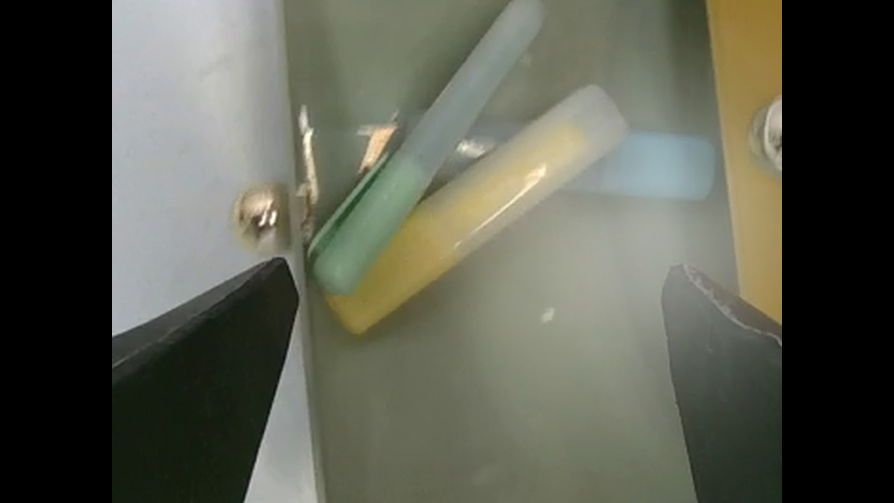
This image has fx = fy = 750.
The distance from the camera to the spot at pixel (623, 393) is 263 millimeters.
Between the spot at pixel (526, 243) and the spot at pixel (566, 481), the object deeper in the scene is the spot at pixel (526, 243).
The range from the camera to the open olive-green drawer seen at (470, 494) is 230 millimeters.
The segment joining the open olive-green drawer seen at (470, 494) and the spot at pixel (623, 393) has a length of 68 millimeters.
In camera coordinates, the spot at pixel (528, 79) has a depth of 276 millimeters.
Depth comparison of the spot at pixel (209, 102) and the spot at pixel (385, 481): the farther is the spot at pixel (209, 102).
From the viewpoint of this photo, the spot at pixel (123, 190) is 263 millimeters away.
